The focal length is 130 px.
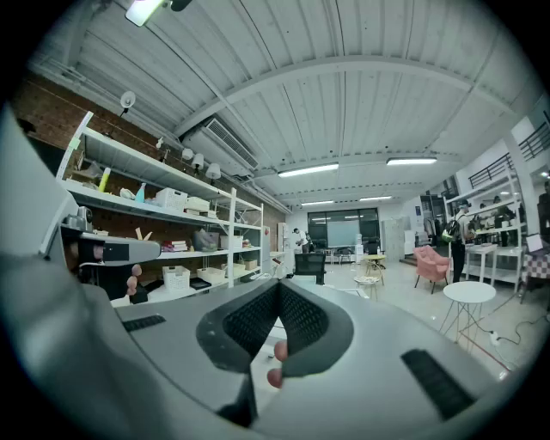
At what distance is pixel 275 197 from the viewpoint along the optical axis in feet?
16.98

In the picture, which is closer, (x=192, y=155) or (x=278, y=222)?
(x=192, y=155)

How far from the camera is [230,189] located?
303.2 centimetres

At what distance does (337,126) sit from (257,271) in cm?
320.9

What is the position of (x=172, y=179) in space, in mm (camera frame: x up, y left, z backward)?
(433, 1243, -1225)

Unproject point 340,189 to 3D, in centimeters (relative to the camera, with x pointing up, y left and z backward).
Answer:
(96.3, -220.0, -433.3)

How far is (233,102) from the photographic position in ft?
3.88

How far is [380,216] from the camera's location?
15.882ft

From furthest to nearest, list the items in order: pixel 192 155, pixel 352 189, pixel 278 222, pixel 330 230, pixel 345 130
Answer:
pixel 278 222
pixel 330 230
pixel 352 189
pixel 345 130
pixel 192 155

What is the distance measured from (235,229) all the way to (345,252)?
459.8 centimetres

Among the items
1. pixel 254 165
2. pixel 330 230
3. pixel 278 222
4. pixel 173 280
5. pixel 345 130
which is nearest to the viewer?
pixel 173 280

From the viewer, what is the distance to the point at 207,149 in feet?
6.08

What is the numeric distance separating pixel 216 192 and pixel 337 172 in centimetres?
302.3

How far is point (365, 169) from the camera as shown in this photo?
9.749 ft

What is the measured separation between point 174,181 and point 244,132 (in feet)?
4.58

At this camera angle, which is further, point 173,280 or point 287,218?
point 287,218

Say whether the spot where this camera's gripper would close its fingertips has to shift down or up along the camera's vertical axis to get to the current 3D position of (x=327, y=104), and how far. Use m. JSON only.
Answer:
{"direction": "up", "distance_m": 1.598}

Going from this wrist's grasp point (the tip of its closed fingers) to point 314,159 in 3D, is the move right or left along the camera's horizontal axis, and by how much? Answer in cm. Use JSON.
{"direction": "right", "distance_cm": 79.5}

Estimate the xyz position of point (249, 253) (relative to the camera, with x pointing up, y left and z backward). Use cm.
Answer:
(-85.9, 69.0, -291.9)

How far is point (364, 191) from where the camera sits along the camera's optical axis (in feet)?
13.30

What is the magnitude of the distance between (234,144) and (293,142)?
1.08m

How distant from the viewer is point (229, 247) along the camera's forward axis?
6.010 ft

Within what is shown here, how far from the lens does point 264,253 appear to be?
3012mm

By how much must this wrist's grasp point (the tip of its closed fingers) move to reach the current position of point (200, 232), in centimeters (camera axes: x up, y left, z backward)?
(-14.3, 94.6, -131.8)

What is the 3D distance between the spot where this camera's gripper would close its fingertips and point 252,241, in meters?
2.97

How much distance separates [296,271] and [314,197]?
357.9 centimetres

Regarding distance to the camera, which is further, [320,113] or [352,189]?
[352,189]
